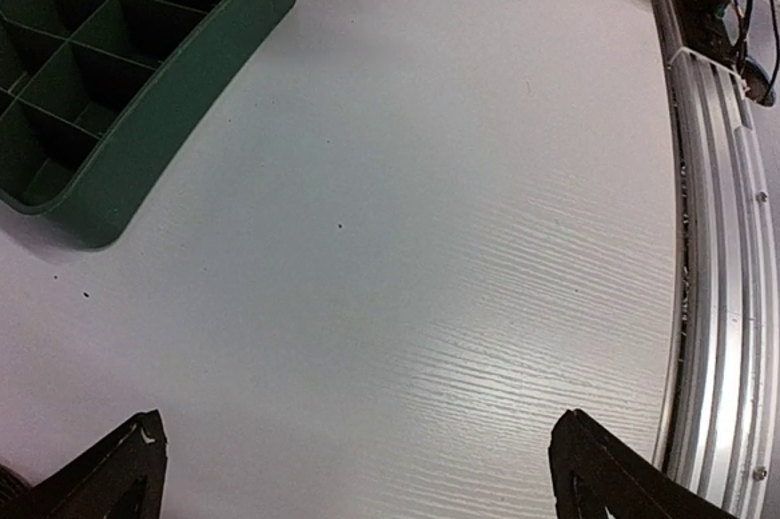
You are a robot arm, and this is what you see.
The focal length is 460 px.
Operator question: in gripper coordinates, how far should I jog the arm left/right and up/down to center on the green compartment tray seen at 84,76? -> Left 21.6 cm and up 5.4 cm.
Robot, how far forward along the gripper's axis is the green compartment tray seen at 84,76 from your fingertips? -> Approx. 25.8 cm.
